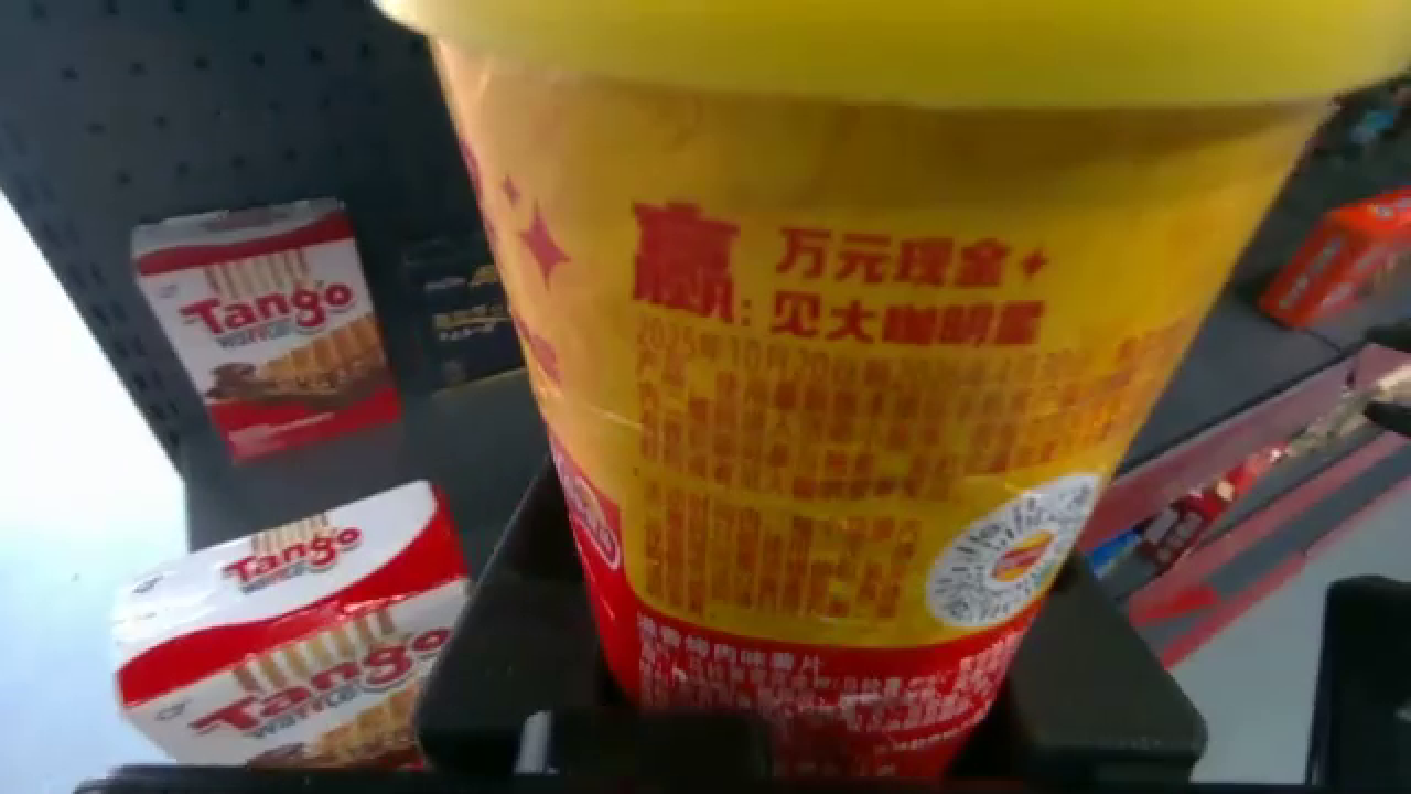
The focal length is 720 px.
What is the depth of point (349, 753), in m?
0.265
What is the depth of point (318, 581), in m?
0.217
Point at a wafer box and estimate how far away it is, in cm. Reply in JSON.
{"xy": [252, 283], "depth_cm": 33.7}
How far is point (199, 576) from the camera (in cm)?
22.2
